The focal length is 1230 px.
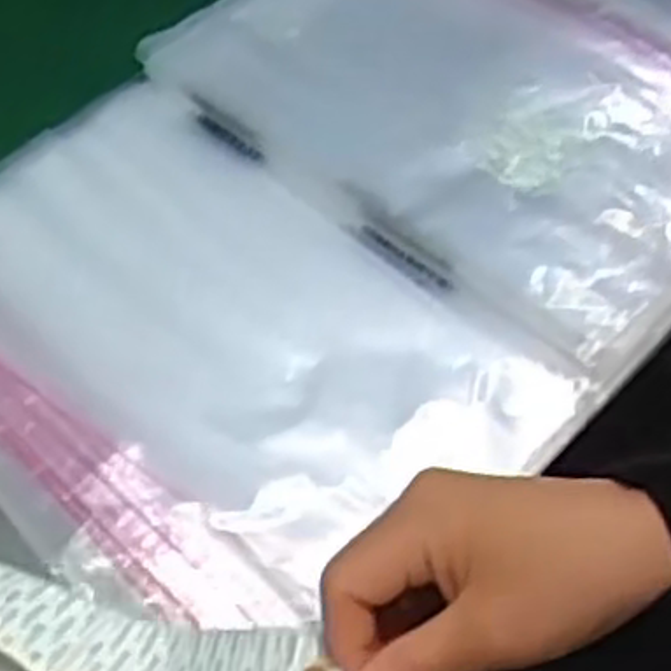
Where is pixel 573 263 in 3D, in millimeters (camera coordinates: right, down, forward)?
(104, -31, 536)

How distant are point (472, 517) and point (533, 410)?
5.25 inches

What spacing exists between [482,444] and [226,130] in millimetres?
216

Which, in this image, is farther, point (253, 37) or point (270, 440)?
point (253, 37)

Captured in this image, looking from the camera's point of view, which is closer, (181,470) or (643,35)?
(181,470)

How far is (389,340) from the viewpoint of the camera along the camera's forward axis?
0.54 m

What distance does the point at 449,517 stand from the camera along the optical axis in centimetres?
40.0

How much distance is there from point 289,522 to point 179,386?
8.1 cm

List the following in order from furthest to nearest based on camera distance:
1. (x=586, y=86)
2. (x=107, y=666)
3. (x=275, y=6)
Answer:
(x=275, y=6) → (x=586, y=86) → (x=107, y=666)

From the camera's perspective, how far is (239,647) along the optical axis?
43.8cm

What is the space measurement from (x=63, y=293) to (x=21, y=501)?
10.1 cm

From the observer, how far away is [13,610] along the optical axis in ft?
1.56

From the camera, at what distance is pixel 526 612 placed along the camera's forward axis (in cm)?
38.6

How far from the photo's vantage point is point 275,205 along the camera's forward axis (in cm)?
58.7

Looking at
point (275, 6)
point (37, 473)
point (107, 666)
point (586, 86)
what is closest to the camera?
point (107, 666)

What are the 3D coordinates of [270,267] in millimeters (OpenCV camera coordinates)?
(-30, -32, 572)

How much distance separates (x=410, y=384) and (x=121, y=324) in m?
0.13

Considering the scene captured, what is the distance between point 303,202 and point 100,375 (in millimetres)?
127

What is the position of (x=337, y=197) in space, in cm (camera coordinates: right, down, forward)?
(0.1, -6.5, 58.0)

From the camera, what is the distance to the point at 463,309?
54.0 centimetres

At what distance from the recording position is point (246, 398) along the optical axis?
53.4 cm

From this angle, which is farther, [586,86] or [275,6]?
[275,6]

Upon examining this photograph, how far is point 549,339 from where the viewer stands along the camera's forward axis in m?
0.53
